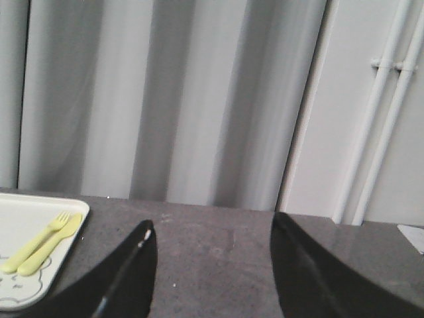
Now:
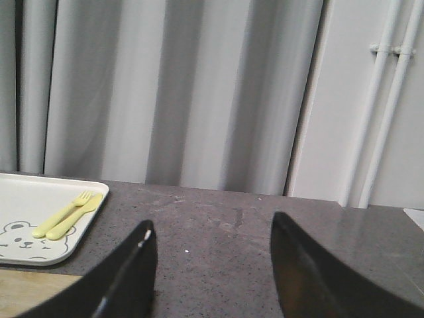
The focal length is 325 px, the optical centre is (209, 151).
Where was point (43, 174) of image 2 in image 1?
[17, 189]
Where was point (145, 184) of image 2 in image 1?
[129, 200]
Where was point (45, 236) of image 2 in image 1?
[16, 270]
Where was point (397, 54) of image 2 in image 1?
[399, 70]
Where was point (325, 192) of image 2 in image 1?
[319, 208]
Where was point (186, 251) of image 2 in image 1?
[173, 285]
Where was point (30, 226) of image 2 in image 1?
[1, 257]
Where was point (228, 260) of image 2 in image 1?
[220, 296]
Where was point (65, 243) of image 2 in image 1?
[39, 279]
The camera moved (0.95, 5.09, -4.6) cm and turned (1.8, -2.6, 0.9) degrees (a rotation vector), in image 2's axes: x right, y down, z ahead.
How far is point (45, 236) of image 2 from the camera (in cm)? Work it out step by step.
In image 1: (16, 270)
Lens distortion: small
With the camera's turn undone = (16, 270) rotated by (-1.8, 2.6, -0.9) degrees = (35, 281)
Disparity in y = 281 - 236 = 45 px
Pixels from centre = 281 - 151 = 130 px
Depth = (focal length * move down - pixels from centre * move ahead) / disparity = (325 * 5.09 - 130 * (-4.6)) / 45 = (1654.25 - (-598)) / 45 = 2252.25 / 45 = 50.0 cm
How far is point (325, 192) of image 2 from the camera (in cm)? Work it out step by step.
In image 1: (319, 208)
Lens distortion: small
With the camera's turn undone = (319, 208) rotated by (-1.8, 2.6, -0.9) degrees = (337, 218)
Disparity in y = 218 - 192 = 26 px
Pixels from centre = 218 - 151 = 67 px
Depth = (focal length * move down - pixels from centre * move ahead) / disparity = (325 * 5.09 - 67 * (-4.6)) / 26 = (1654.25 - (-308.2)) / 26 = 1962.45 / 26 = 75.5 cm
